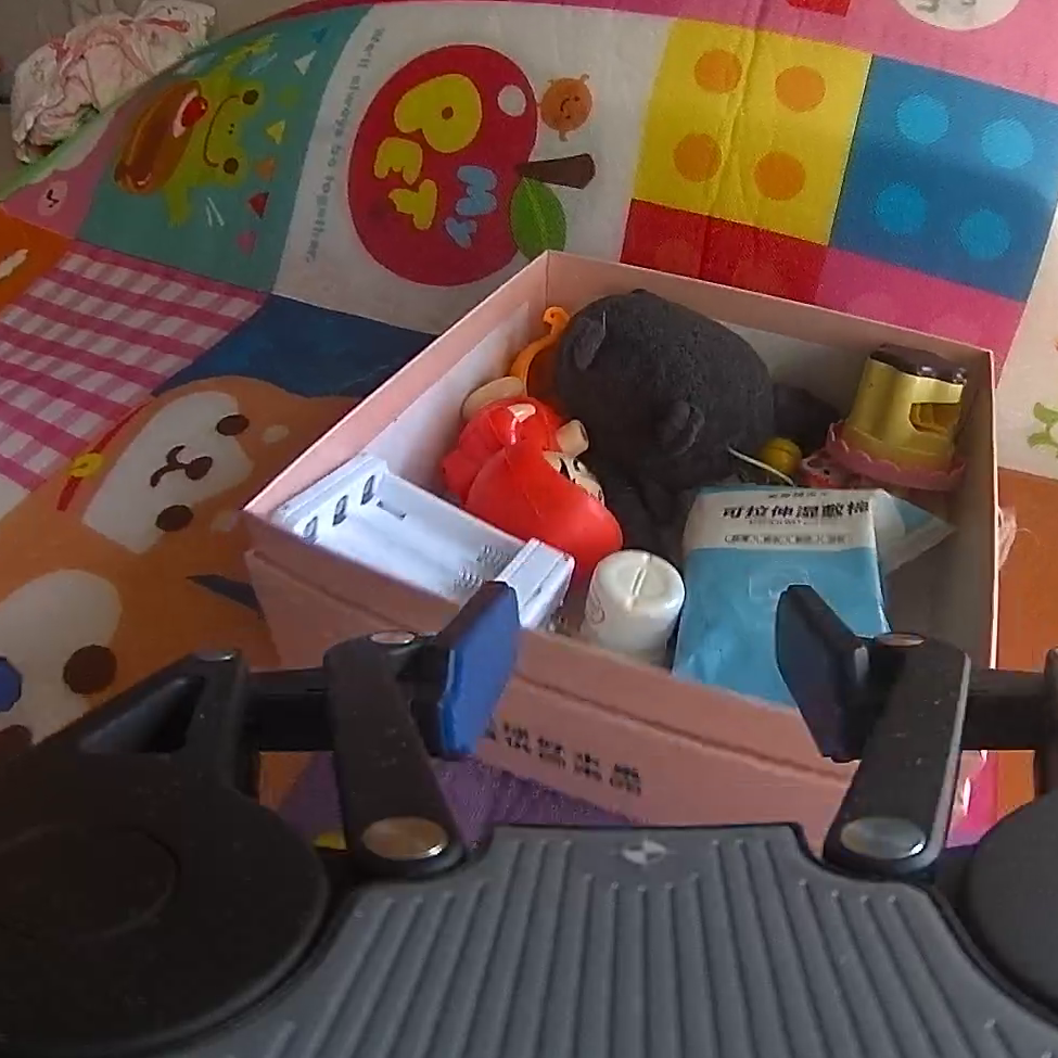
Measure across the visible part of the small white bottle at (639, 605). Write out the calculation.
Physical size ~ 2.6 cm
Edge pixels: (588, 587), (677, 619)
Size in pixels = sqrt((677 - 588)**2 + (619 - 587)**2) = 95 px
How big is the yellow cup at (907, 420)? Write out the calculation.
Physical size ~ 4.2 cm
Edge pixels: (891, 466), (931, 357)
Size in pixels = sqrt((931 - 891)**2 + (466 - 357)**2) = 116 px
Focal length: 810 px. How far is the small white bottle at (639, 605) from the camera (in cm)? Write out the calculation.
Distance = focal length * physical size / size in pixels = 810 * 2.6 / 95 = 22.2 cm
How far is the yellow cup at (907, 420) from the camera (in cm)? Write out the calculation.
Distance = focal length * physical size / size in pixels = 810 * 4.2 / 116 = 29.3 cm
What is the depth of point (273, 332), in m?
0.41
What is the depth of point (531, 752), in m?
0.20
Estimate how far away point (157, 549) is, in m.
0.27
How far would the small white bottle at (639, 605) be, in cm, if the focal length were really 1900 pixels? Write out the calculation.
Distance = focal length * physical size / size in pixels = 1900 * 2.6 / 95 = 52.0 cm
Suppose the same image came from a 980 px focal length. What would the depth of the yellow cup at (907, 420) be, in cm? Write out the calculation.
Distance = focal length * physical size / size in pixels = 980 * 4.2 / 116 = 35.5 cm
